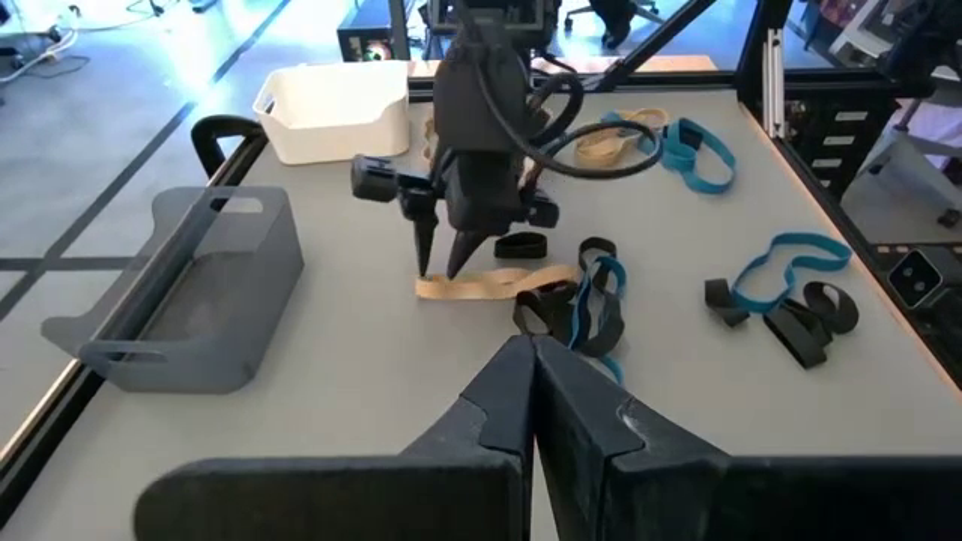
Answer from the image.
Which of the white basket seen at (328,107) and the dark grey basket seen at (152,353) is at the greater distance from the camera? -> the white basket
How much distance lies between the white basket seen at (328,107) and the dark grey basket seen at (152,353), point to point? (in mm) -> 493mm
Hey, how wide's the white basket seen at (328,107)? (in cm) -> 18.6cm
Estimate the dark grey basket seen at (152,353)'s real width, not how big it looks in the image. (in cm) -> 21.0cm
